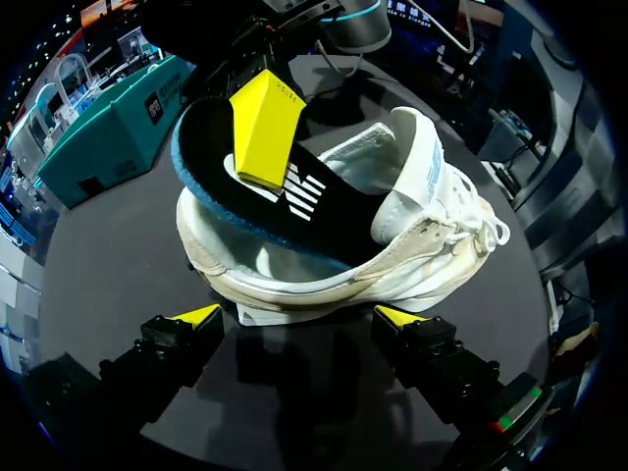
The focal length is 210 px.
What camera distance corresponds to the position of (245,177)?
0.063 m

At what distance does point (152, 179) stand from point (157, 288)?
7.23 inches

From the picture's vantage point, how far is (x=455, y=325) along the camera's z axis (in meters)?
0.156

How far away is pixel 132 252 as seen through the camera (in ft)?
0.624

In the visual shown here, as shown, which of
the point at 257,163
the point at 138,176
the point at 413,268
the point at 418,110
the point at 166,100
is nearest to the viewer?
the point at 257,163

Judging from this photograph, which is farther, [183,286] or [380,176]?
[183,286]

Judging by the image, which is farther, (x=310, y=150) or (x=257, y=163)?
(x=310, y=150)

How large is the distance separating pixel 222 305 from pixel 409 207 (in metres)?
0.168

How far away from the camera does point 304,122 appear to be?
1.007 ft

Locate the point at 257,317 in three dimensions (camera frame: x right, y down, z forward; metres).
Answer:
(-0.040, 0.066, 0.154)

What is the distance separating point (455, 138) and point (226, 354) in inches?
20.19

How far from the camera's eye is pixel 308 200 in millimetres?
86

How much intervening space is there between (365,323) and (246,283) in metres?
0.119

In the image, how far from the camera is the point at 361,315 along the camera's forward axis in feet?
0.550

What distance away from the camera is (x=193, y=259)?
0.087 meters

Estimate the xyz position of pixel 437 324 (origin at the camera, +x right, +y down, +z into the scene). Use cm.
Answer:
(5.6, 3.9, 7.2)

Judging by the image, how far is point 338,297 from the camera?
99mm
